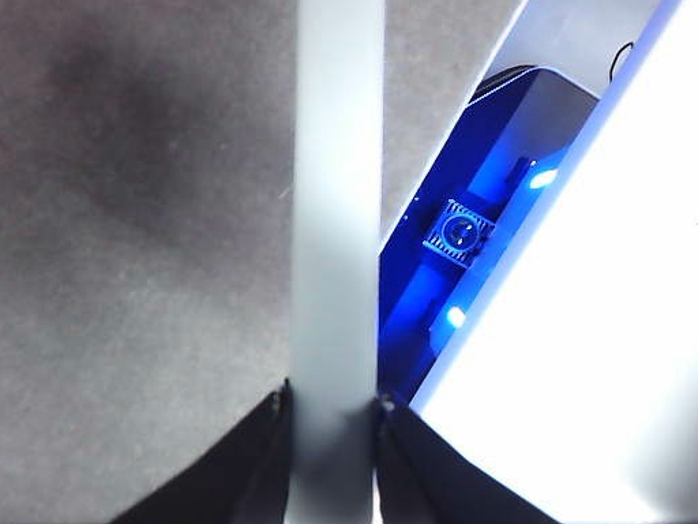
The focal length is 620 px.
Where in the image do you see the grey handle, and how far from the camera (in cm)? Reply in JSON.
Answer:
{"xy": [338, 227], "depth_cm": 11.7}

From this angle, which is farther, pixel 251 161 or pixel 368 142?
pixel 251 161

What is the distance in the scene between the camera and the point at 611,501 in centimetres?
26.1

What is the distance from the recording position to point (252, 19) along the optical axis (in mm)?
236

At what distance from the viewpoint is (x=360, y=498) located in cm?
11.9

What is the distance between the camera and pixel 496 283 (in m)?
0.257

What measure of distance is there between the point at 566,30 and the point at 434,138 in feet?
2.811

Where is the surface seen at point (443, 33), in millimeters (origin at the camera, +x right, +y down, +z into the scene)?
(36, -87, 241)

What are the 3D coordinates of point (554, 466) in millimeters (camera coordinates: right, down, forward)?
(85, 85, 258)

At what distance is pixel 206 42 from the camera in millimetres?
236

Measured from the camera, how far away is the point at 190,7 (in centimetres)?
23.4

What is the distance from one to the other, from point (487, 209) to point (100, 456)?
2.317 feet

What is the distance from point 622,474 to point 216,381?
0.173 m

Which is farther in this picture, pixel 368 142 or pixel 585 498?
pixel 585 498

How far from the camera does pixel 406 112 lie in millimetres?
243

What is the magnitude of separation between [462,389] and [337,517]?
14.2cm

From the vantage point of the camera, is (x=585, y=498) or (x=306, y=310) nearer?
(x=306, y=310)

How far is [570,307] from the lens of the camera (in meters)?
0.251
